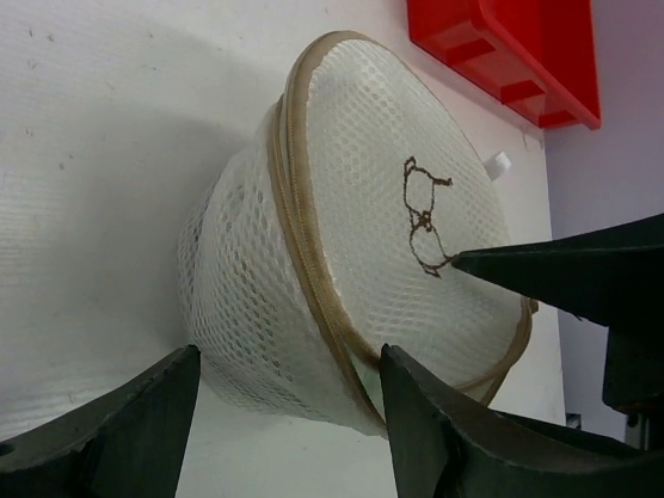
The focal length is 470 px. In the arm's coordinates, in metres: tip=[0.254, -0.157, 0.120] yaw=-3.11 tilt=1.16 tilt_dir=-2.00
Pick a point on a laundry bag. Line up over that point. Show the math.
Laundry bag: at (376, 194)
Where the gripper would land: (294, 349)
Gap right in the picture ≈ 0.043 m
Gap up in the picture ≈ 0.060 m
Picture right, in the arm's axes = (cos(yaw), sin(yaw)) = (cos(-3.11), sin(-3.11)) = (-1.000, -0.032)
Picture up, in the arm's axes = (-sin(yaw), cos(yaw)) = (0.032, -1.000)
Move = gap right × picture right + gap up × picture up = 0.043 × (-1.000, -0.032) + 0.060 × (0.032, -1.000) = (-0.041, -0.061) m
Goal = tip + move = (0.254, -0.157) + (-0.041, -0.061) = (0.213, -0.218) m
Distance to move = √((-0.041)² + (-0.061)²) = 0.073 m
Already lined up (within 0.02 m)? 0.073 ≥ 0.02, so no
